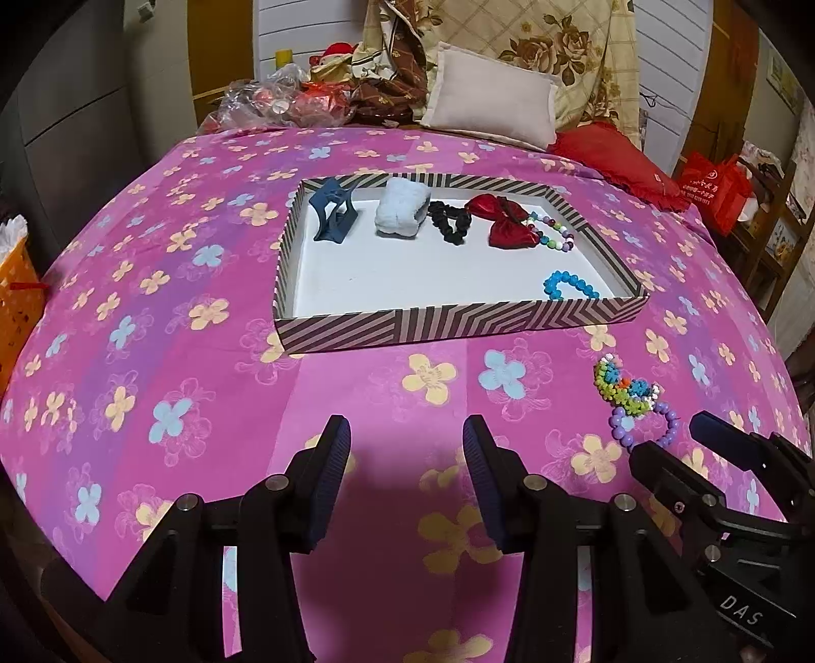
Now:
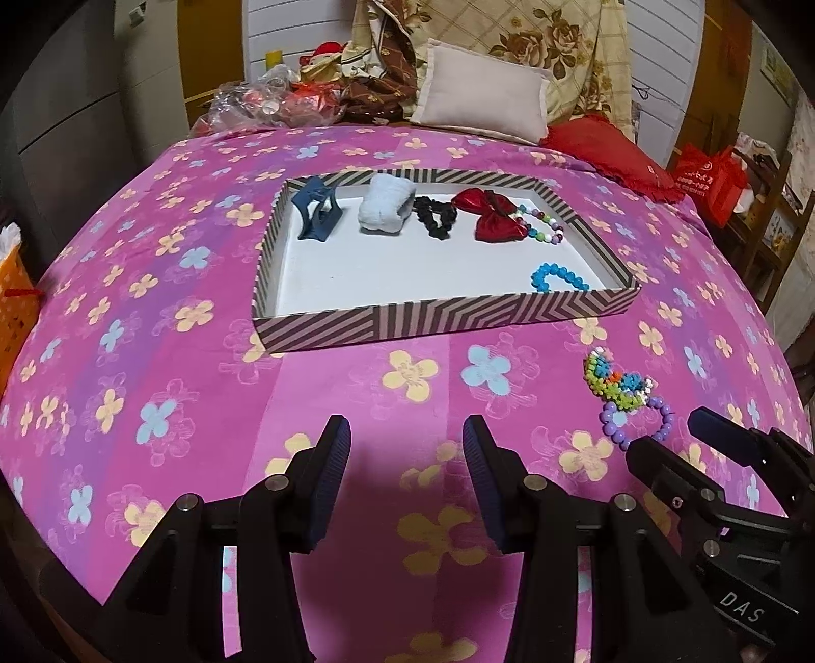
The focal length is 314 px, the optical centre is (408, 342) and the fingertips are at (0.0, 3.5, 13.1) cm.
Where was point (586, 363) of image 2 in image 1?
[597, 369]
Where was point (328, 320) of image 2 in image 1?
[350, 322]
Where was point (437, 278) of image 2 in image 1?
[452, 283]
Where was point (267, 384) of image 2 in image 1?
[286, 385]
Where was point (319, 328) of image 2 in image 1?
[341, 330]
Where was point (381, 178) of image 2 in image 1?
[397, 182]
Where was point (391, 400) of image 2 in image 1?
[411, 403]
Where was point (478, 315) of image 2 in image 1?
[495, 321]
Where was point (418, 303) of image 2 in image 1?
[440, 308]
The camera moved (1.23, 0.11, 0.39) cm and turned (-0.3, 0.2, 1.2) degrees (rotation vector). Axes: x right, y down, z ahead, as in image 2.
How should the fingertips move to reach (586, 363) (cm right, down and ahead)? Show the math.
Match in image 1: (597, 369)
Lens distortion: too large to triangulate
Depth ≈ 21.5 cm
Right of the camera ≈ 13.9 cm
Down from the camera ≈ 1.6 cm
Offset = (right, down, depth) - fingertips = (13.9, 1.6, 21.5) - (0.0, 3.5, 13.1) = (13.9, -1.9, 8.4) cm
If I closed now, would that point be between the fingertips? no
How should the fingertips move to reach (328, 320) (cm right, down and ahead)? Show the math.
Match in image 1: (350, 322)
Lens distortion: too large to triangulate
Depth ≈ 18.8 cm
Right of the camera = (x - centre x) · depth / focal length = (328 - 408) · 18.8 / 314 = -4.8 cm
Down from the camera = (y - centre y) · depth / focal length = (320 - 342) · 18.8 / 314 = -1.3 cm
Offset = (right, down, depth) - fingertips = (-4.8, -1.3, 18.8) - (0.0, 3.5, 13.1) = (-4.8, -4.8, 5.7) cm
If I closed now, would that point be between the fingertips? no
